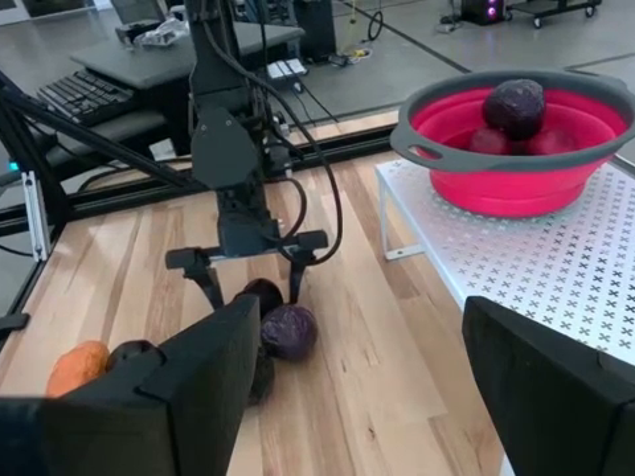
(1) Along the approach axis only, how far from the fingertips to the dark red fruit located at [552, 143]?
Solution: Roughly 12.6 inches ahead of the tips.
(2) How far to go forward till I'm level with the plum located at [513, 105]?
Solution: Around 13.0 inches forward.
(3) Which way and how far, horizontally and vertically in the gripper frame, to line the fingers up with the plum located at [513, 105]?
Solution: It's 6.8 inches to the right and 1.3 inches up.
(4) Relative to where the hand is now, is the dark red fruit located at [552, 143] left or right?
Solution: I'm going with right.
